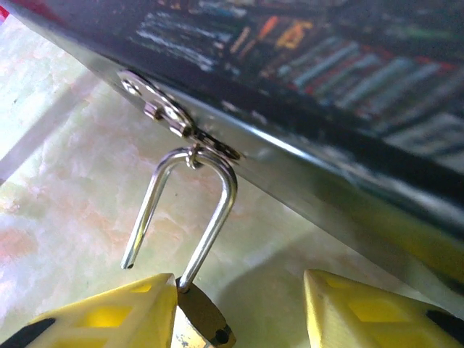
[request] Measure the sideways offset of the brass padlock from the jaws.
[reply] 1.5 cm left
